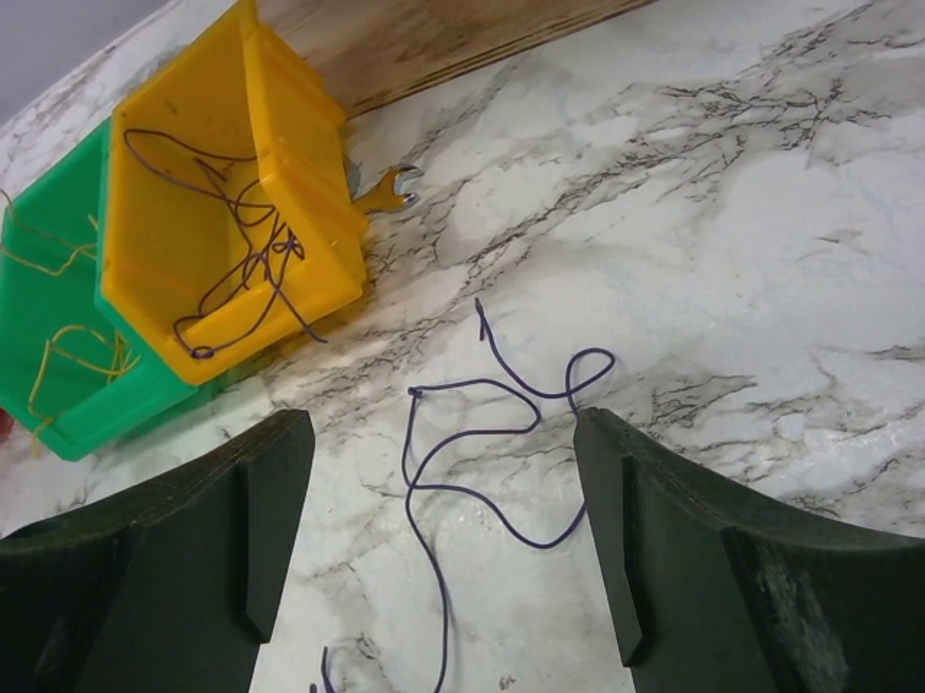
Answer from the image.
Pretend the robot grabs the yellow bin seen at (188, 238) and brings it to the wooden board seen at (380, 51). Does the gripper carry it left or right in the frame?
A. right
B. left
A.
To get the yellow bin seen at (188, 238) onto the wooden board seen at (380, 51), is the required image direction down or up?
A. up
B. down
A.
